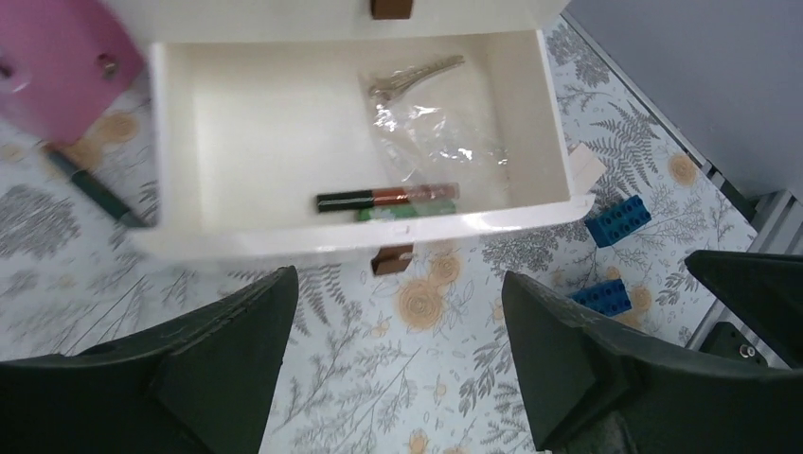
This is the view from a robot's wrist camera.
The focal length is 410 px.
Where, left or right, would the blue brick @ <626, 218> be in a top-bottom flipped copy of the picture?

Right.

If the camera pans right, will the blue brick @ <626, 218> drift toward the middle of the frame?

Yes.

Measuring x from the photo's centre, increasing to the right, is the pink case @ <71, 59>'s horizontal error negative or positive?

Negative.

